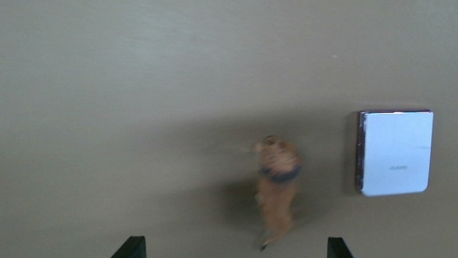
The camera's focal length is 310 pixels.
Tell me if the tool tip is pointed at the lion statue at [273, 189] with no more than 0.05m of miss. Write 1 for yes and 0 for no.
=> 1
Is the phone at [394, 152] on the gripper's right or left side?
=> right
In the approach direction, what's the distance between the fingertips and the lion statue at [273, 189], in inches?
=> 4.9in
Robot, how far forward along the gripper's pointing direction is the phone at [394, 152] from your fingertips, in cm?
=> 15.2cm
